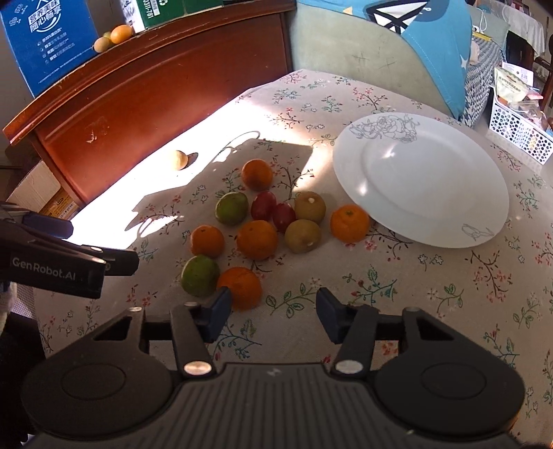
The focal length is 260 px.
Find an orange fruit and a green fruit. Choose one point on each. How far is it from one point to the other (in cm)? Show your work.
Orange fruit: pixel (244, 286), depth ~ 17.3 cm
Green fruit: pixel (200, 271), depth ~ 18.6 cm
Offset in the image plane ~ 3.5 cm
Depth offset = 18.6 - 17.3 = 1.3 cm
Straight-line distance = sqrt(offset in the image plane**2 + depth offset**2) = sqrt(3.5**2 + 1.3**2) = 3.7 cm
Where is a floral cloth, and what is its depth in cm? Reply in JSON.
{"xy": [384, 273], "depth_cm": 18.8}
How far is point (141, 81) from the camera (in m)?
0.27
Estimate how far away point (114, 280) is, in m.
0.22
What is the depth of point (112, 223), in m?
0.27
